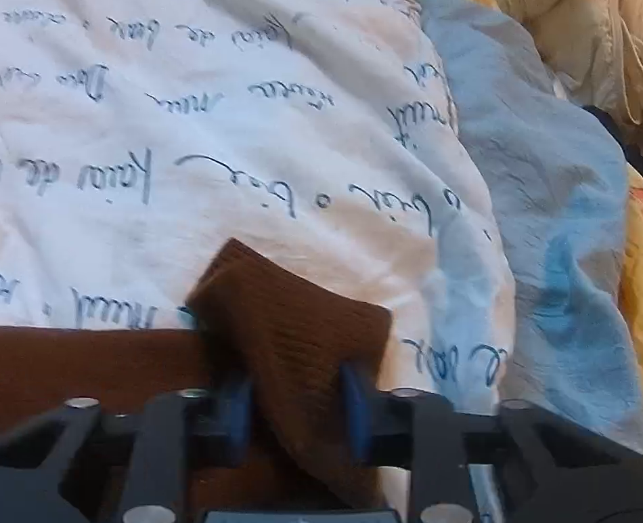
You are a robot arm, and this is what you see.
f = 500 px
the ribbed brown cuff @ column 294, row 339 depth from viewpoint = 13.0 cm
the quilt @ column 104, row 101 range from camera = 22.6 cm
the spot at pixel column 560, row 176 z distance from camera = 25.1 cm
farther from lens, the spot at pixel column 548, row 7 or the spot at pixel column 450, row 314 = the spot at pixel column 548, row 7
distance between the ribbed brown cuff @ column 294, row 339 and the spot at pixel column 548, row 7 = 44.0 cm
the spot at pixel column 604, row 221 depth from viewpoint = 22.4 cm
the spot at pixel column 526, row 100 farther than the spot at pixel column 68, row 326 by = 13.7 cm
